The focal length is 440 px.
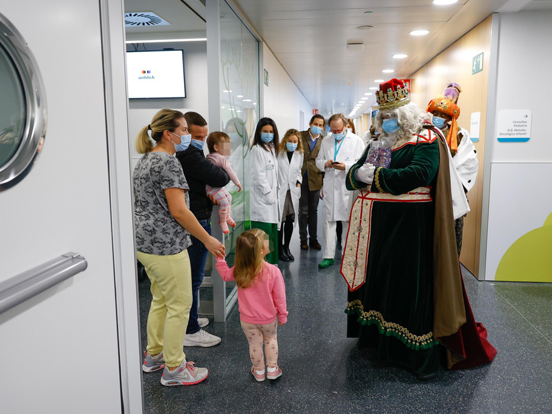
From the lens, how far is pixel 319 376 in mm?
2454

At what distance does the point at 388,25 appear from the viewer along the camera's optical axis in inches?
179

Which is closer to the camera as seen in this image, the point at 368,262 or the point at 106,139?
the point at 106,139

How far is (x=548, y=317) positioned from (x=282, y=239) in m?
2.65

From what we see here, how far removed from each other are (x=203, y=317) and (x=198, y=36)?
3109mm

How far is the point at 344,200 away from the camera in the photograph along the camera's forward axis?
4582mm

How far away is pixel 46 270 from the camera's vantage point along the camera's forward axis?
3.45 ft

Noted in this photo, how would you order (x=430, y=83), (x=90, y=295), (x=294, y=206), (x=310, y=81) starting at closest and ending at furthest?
(x=90, y=295) < (x=294, y=206) < (x=430, y=83) < (x=310, y=81)

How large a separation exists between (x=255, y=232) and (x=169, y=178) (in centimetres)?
51

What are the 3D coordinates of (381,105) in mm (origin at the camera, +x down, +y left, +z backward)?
(-571, -592, -2449)

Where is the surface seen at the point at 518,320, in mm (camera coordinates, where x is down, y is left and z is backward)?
(833, -1780, -3165)

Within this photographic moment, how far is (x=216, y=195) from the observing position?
9.12 feet

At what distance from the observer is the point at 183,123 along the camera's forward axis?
2268mm

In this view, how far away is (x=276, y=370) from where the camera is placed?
2397 mm

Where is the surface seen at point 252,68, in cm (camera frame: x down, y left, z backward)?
(-140, 23, -442)

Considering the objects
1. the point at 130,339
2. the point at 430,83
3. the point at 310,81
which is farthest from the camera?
the point at 310,81

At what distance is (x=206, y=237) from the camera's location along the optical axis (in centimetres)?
224

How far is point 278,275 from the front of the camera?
7.44 ft

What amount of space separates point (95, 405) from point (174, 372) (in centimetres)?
105

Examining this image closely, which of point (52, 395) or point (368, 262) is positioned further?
point (368, 262)

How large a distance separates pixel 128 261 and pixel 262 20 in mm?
3287

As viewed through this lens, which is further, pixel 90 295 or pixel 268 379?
pixel 268 379

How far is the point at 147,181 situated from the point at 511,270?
11.7 feet
